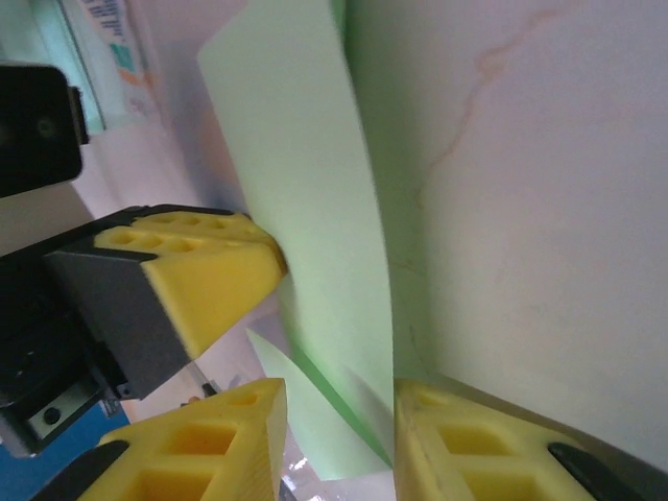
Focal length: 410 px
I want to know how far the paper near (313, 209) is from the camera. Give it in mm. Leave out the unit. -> 107
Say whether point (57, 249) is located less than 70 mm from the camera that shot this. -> No.
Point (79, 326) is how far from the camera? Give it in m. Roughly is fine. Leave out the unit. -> 0.15
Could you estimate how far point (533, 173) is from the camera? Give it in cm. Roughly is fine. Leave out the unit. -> 6
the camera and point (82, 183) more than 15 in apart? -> Yes.
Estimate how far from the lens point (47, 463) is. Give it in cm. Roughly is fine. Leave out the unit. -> 62
